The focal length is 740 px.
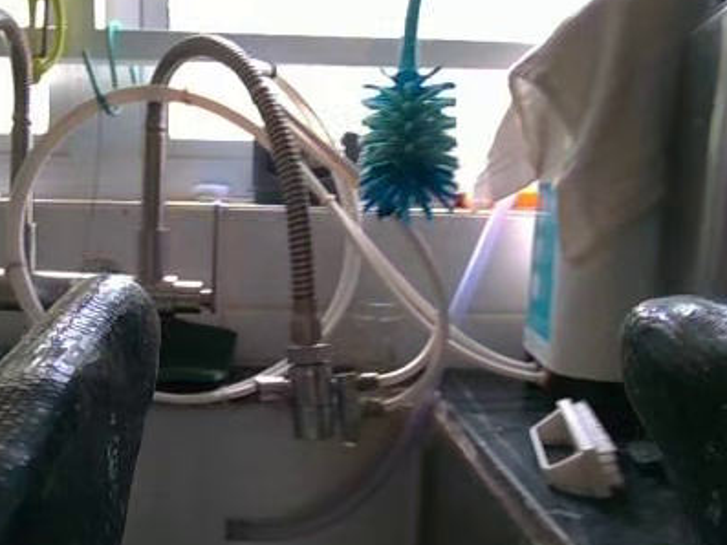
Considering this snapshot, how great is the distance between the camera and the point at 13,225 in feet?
1.621

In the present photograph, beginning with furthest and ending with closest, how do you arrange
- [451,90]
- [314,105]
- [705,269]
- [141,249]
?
[314,105] → [141,249] → [451,90] → [705,269]

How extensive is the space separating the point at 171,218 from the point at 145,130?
6.6 centimetres

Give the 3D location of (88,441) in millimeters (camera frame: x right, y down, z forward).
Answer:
(-27, 16, 68)

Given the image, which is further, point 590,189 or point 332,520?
point 332,520

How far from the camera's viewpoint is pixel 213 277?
538mm

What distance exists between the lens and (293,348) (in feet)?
1.325

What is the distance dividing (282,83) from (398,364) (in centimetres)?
23.2

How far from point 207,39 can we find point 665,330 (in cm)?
43.1

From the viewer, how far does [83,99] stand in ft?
1.781

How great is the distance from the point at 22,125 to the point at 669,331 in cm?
50.8

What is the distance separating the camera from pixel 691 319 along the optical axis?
3.73 inches

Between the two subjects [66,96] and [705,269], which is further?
[66,96]

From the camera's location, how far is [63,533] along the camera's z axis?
0.062 metres

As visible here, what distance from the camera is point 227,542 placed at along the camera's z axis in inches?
20.97

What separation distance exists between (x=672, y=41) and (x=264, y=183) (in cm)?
32.0

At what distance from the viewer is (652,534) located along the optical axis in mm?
322

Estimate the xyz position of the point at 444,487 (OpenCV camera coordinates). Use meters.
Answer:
(0.052, 0.139, 0.474)

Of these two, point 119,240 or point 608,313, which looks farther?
point 119,240

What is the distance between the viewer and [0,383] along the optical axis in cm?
6.6

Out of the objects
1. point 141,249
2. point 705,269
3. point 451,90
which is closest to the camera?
point 705,269

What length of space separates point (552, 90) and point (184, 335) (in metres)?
0.313

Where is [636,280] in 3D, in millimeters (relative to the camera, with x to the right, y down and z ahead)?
(162, 5, 455)
